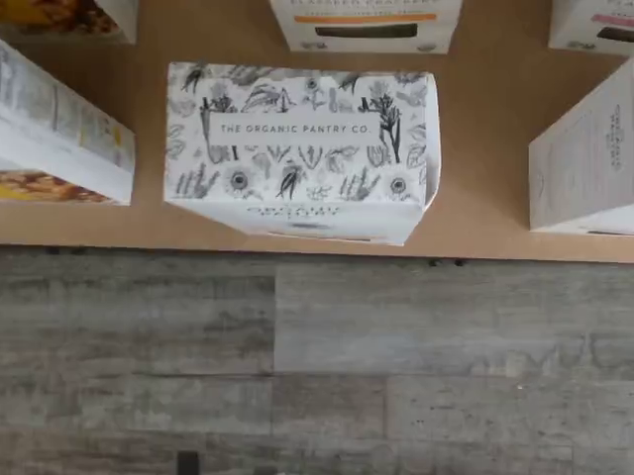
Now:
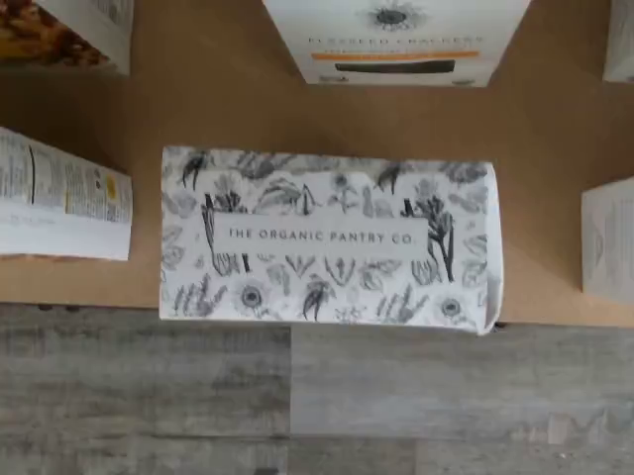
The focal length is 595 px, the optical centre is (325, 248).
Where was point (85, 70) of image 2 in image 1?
[97, 39]
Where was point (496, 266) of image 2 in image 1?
[434, 151]
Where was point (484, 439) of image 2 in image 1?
[449, 374]
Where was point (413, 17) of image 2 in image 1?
out of view
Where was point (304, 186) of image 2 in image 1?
[282, 89]
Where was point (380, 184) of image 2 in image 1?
[343, 86]
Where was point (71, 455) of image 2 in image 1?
[72, 394]
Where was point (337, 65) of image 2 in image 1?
[317, 29]
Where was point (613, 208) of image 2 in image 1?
[549, 146]
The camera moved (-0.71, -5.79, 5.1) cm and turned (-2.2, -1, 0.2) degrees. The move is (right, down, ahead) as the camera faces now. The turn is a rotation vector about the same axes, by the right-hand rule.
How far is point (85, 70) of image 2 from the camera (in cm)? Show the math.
Same point in image 1: (97, 39)
Lens distortion: small
With the camera's turn undone = (97, 39) rotated by (2.2, 1, -0.2) degrees = (105, 15)
Shift in y = 15 - 70 = -55 px
Pixels from centre = 15 - 248 = -233 px
Depth = (focal length * move down - pixels from centre * move ahead) / shift = (595 * (-5.79) - (-233) * 5.1) / (-55) = (-3445.05 - (-1188.3)) / (-55) = -2256.75 / (-55) = 41.0 cm
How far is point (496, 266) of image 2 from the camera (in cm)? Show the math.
Same point in image 1: (434, 151)
Lens distortion: small
With the camera's turn undone = (434, 151) rotated by (2.2, 1, -0.2) degrees = (445, 127)
Shift in y = 127 - 266 = -139 px
Pixels from centre = 127 - 248 = -121 px
Depth = (focal length * move down - pixels from centre * move ahead) / shift = (595 * (-5.79) - (-121) * 5.1) / (-139) = (-3445.05 - (-617.1)) / (-139) = -2827.95 / (-139) = 20.3 cm
